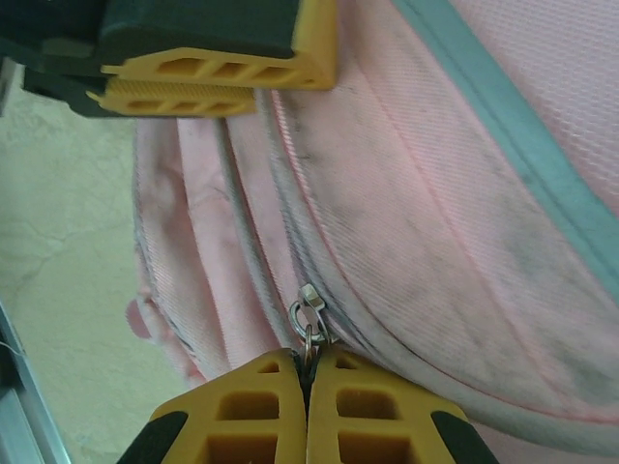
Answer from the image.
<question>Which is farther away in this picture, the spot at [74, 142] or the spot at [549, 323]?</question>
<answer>spot at [74, 142]</answer>
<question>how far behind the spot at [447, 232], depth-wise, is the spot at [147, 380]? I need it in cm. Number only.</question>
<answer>13.0</answer>
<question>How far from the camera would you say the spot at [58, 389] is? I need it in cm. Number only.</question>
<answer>23.5</answer>
